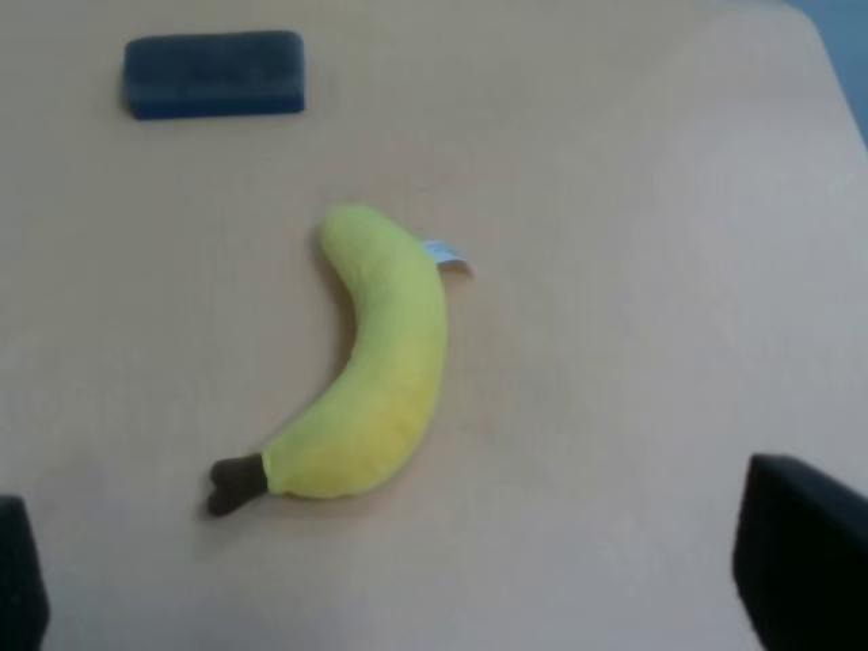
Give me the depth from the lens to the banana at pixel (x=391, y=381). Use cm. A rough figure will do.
Depth: 37 cm.
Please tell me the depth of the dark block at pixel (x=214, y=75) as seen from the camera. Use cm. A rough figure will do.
Around 52 cm.
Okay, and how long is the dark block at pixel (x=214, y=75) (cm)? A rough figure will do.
Roughly 11 cm at its longest.
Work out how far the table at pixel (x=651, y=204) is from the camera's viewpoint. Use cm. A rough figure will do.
It's roughly 50 cm from the lens.
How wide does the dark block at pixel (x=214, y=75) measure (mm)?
Best guess: 54 mm.
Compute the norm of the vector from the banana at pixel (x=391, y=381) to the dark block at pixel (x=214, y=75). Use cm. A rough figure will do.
Around 26 cm.
